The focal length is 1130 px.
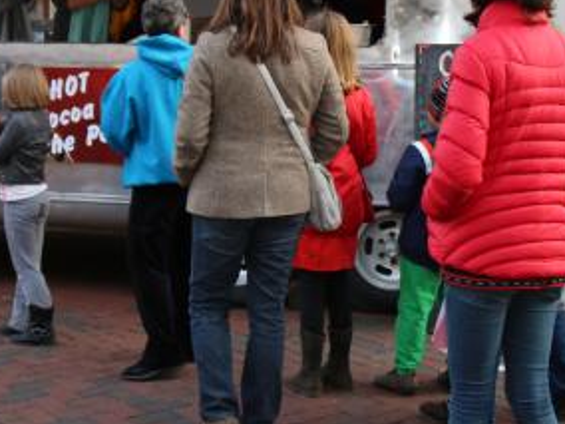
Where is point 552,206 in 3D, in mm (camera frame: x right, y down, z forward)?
(752, -19, 3203)

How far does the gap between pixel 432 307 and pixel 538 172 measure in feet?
6.81

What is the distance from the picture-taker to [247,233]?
4.05 meters

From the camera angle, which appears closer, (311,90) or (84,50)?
(311,90)

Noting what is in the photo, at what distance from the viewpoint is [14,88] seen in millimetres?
5610

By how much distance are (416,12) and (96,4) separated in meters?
2.16

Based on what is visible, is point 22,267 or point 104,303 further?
point 104,303

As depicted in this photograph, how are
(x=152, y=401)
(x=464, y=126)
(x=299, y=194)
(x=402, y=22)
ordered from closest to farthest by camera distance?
(x=464, y=126), (x=299, y=194), (x=152, y=401), (x=402, y=22)

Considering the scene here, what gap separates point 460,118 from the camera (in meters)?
3.09

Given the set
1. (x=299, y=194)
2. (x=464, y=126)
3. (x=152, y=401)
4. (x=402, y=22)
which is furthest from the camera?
(x=402, y=22)

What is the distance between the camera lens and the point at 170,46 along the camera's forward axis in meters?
4.83

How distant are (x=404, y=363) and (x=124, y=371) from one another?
4.32 feet

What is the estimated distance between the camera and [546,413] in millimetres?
3282

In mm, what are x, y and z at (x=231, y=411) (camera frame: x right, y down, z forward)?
(-188, 727, 4178)

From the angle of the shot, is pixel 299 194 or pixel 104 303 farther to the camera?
pixel 104 303

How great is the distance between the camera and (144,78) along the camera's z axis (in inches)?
192

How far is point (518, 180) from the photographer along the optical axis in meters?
3.15

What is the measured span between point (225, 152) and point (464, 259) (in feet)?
3.70

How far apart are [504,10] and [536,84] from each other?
0.78 feet

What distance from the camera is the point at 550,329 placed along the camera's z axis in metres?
3.31

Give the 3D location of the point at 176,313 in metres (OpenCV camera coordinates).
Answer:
(-0.50, 0.48, 5.33)

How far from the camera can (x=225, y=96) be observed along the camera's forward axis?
396 centimetres

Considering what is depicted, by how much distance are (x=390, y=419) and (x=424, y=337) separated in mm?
493
